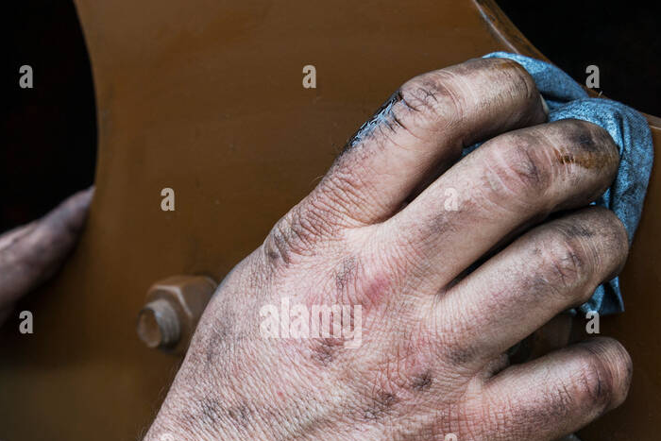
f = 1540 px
please estimate depth for the bolt at pixel (174, 311)
Round it.
56 cm
please estimate depth for the spot at pixel (219, 388)
Round it.
49 cm
Estimate the camera's range to the blue cloth rag at pixel (622, 138). Round it.
45 cm
How much greater is the camera distance to the spot at pixel (222, 98) than to the spot at pixel (576, 251)? Round it.
12 cm
In this picture, how far from the camera is the spot at pixel (550, 14)? Round it.
62 cm
